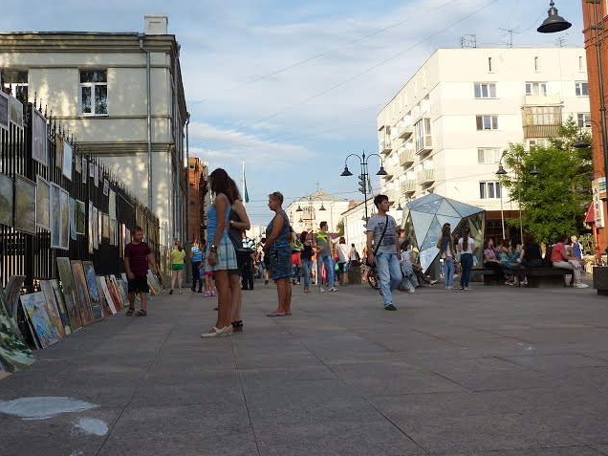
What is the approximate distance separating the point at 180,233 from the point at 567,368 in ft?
125

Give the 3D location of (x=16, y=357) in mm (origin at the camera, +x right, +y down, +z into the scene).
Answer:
(-2481, 1114, 7002)

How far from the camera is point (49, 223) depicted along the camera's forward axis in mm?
10401

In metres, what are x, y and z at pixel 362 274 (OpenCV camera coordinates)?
(2.20, 1.75, 30.53)

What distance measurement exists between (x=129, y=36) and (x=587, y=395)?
104 ft

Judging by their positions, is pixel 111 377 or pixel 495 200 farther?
pixel 495 200

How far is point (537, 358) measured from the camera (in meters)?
6.71

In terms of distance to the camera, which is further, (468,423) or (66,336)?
(66,336)

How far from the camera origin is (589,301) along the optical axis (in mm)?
15021

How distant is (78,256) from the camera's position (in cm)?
1297

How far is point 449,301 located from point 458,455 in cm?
1266

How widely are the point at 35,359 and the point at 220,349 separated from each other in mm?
1783

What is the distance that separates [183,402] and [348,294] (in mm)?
15383

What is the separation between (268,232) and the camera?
40.5 feet

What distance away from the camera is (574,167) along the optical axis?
1951 inches

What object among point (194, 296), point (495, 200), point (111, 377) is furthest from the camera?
point (495, 200)

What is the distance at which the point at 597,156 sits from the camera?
109ft

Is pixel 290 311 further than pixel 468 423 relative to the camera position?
Yes

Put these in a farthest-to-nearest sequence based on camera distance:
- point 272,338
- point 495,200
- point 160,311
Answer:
point 495,200 → point 160,311 → point 272,338

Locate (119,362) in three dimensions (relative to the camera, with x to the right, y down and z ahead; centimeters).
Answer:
(-165, 121, 728)

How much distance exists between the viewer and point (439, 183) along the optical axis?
65037 millimetres

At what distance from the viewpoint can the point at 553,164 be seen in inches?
1928

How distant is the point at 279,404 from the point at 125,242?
15069 mm
